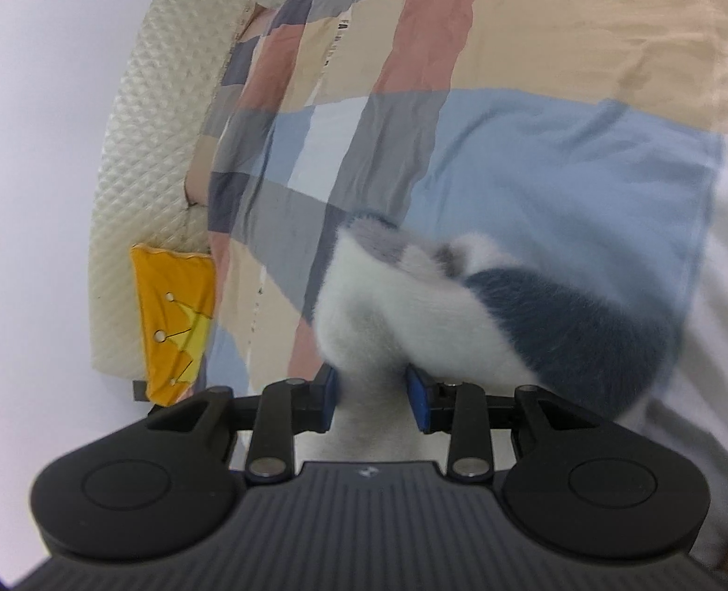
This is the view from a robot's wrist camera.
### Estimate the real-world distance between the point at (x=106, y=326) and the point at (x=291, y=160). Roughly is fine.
Around 42 inches, point to point.

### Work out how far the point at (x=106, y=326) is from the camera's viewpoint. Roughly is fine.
Its depth is about 42 inches.

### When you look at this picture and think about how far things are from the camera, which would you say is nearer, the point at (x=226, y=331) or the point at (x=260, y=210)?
Going with the point at (x=260, y=210).

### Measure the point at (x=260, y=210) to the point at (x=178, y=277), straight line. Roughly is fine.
About 19 inches apart.

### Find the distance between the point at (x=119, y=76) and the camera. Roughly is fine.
The point at (x=119, y=76) sits about 32 inches away.

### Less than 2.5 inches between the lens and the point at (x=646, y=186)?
No.

